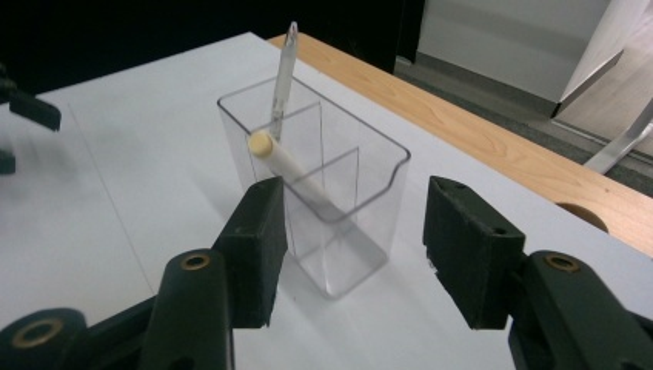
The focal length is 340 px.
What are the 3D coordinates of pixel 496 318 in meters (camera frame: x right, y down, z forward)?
(0.039, 0.030, 0.076)

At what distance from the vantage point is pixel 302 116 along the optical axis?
0.23 m

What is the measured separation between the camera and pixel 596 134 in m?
1.40

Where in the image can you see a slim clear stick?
(284, 73)

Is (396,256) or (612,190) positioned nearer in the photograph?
(396,256)

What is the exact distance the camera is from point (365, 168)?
0.731 feet

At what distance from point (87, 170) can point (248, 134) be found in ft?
0.78

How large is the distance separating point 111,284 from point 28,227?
0.376 ft

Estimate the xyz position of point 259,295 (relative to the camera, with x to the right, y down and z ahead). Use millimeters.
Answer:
(-15, 25, 75)

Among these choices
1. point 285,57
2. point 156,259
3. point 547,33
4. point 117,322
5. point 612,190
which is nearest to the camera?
point 117,322

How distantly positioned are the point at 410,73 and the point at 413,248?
5.726 feet

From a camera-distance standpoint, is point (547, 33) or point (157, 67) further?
point (547, 33)

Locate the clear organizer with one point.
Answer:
(324, 208)

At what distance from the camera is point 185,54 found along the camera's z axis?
51.6 cm

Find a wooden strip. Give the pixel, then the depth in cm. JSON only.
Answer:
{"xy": [476, 139], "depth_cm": 38.4}

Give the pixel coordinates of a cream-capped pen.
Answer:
(288,165)

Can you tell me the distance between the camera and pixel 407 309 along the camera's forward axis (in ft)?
0.73

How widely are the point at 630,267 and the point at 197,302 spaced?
306mm

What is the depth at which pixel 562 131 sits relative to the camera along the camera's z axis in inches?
56.18

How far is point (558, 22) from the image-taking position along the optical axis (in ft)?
4.27

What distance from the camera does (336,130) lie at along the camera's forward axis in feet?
0.76
